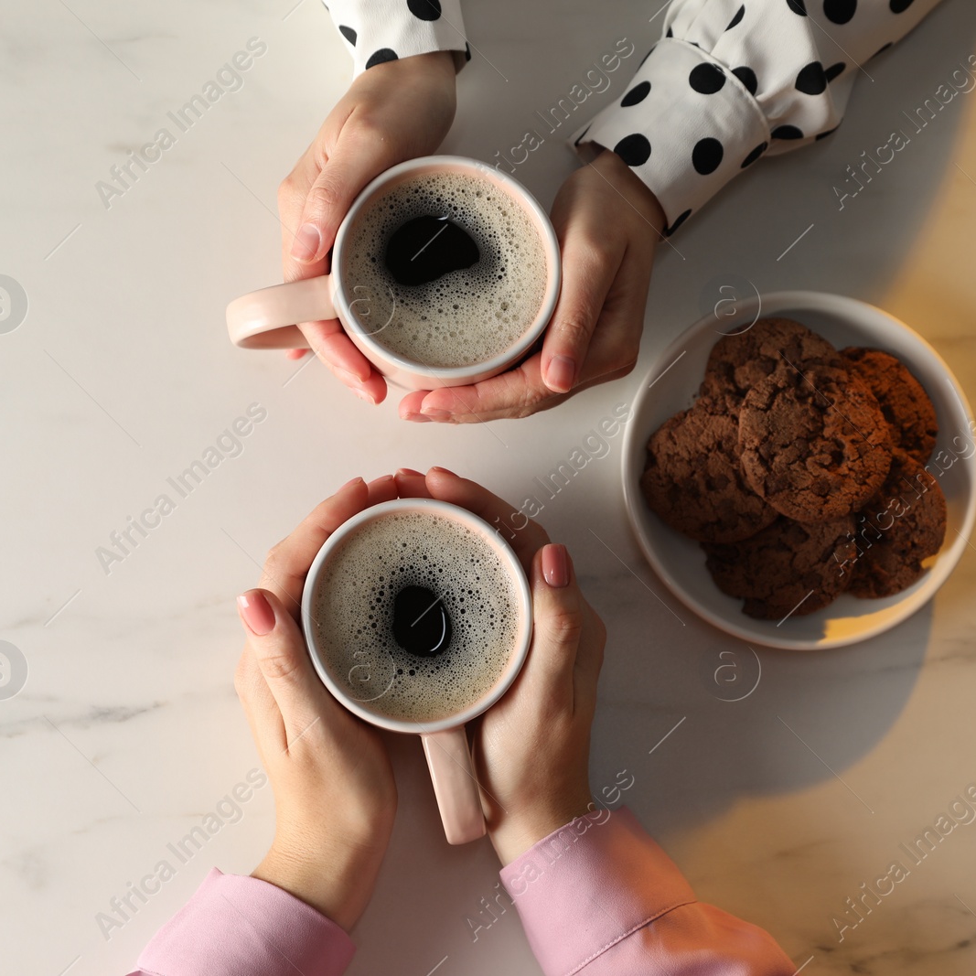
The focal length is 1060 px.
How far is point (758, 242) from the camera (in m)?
0.50
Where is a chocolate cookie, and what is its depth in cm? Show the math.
Pixel: (814, 441)
Opposite edges: (783, 363), (841, 514)
Size in pixels = √((841 - 783)² + (514 - 363)²) = 162 px
Real size ≈ 6.8 cm
Distance from the camera = focal length · real size / size in pixels = 1060 · 6.8 / 162 = 44.5 cm
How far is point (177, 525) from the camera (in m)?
0.48
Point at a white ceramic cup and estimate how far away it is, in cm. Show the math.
Pixel: (452, 726)
Opposite edges: (400, 500), (466, 841)
Size in pixels = √((466 - 400)² + (841 - 500)²) = 347 px
Real size ≈ 12.3 cm
Distance from the camera = focal length · real size / size in pixels = 1060 · 12.3 / 347 = 37.6 cm
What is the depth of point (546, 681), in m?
0.42
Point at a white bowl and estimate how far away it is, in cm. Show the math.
Pixel: (837, 332)
Opposite edges: (749, 639), (854, 300)
Size in pixels = √((854 - 749)² + (639 - 300)²) = 355 px
Real size ≈ 15.7 cm
Distance from the camera = focal length · real size / size in pixels = 1060 · 15.7 / 355 = 46.9 cm
